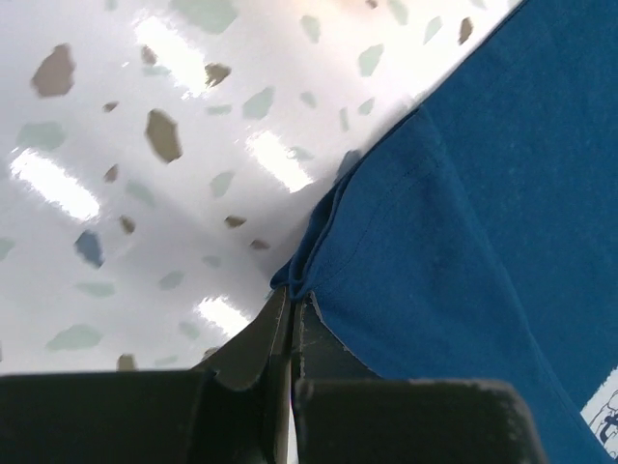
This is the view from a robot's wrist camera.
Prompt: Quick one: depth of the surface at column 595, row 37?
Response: approximately 0.208 meters

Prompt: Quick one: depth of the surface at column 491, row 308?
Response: approximately 0.225 meters

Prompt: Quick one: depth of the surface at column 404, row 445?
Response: approximately 0.030 meters

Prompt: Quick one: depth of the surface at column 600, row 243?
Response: approximately 0.248 meters

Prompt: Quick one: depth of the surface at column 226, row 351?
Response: approximately 0.086 meters

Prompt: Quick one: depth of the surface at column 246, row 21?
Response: approximately 0.155 meters

